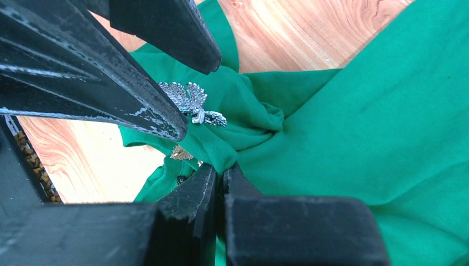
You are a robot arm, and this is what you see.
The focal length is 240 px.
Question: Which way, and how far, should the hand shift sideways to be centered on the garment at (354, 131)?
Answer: 4.2in right

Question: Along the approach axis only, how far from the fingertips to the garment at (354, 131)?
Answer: 1.7in

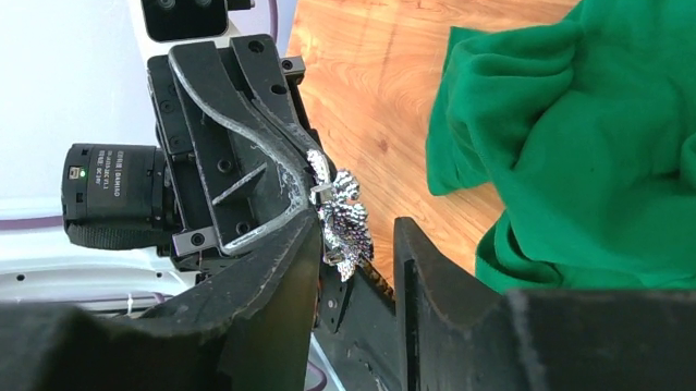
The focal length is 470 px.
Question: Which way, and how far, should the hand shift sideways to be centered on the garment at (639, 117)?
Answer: 5.1in right

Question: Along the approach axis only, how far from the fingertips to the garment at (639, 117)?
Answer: 2.9in

